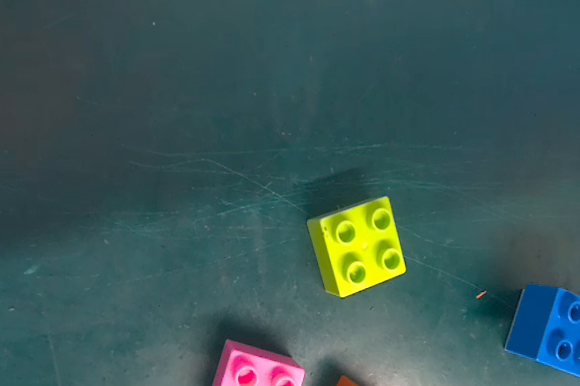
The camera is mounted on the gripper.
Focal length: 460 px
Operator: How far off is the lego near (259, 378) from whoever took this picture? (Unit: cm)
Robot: 17.9
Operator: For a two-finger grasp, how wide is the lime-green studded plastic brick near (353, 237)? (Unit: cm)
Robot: 3.5
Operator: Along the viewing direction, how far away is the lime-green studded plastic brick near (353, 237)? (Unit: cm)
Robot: 18.1
